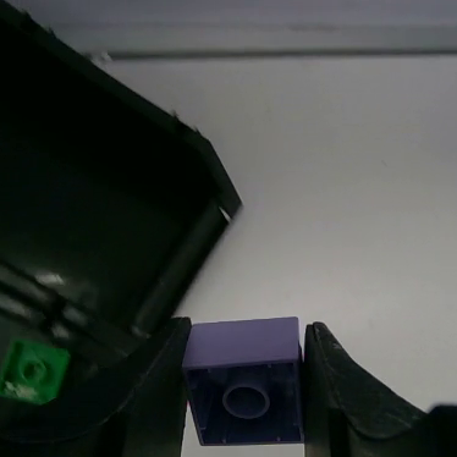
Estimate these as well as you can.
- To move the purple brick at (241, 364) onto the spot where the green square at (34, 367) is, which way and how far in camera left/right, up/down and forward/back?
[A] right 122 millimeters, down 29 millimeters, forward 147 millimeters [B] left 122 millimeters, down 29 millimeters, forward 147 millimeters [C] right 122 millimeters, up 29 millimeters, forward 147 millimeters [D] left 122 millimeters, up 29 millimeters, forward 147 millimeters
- [B] left 122 millimeters, down 29 millimeters, forward 147 millimeters
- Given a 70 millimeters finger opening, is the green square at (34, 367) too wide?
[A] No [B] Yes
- [A] No
